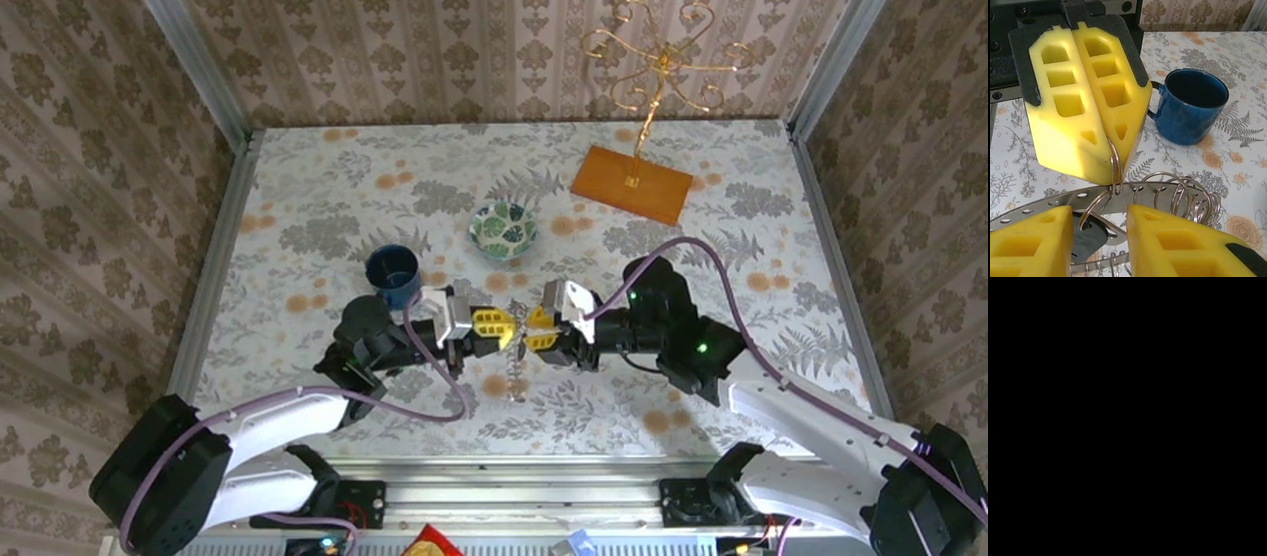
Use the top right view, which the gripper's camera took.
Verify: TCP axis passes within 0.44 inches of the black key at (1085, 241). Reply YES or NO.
NO
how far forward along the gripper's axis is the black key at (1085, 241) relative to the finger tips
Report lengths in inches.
Roughly 0.3 inches
